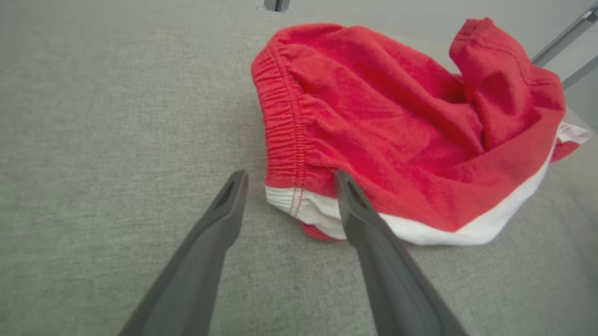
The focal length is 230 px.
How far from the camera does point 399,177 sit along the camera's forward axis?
0.131 meters

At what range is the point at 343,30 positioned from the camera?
141 mm

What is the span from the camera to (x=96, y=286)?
96 mm

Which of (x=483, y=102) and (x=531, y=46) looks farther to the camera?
(x=531, y=46)

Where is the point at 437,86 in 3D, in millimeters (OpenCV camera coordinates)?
(113, -62, 187)

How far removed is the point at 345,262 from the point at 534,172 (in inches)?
6.19

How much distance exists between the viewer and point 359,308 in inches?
4.79

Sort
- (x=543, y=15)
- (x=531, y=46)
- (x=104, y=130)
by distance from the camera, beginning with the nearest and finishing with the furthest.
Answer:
(x=104, y=130) → (x=543, y=15) → (x=531, y=46)

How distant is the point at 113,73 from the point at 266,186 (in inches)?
5.73

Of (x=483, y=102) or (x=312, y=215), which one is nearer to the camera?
(x=312, y=215)

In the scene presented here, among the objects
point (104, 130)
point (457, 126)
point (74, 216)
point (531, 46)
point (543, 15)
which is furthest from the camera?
point (531, 46)

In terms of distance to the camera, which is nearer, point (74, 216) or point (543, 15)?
point (74, 216)

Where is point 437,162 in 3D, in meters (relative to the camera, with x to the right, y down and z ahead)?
(0.101, 0.000, 0.167)

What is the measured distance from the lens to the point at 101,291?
3.79 inches

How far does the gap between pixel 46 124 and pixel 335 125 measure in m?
0.167

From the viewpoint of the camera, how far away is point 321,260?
0.128 meters

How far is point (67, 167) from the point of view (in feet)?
0.385

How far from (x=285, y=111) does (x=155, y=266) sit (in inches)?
3.81

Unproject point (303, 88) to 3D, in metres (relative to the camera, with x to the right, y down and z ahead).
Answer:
(0.002, -0.039, 0.124)

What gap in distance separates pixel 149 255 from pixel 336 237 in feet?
0.307

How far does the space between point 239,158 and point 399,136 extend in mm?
105

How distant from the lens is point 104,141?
13.0cm

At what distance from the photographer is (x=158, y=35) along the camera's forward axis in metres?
0.196
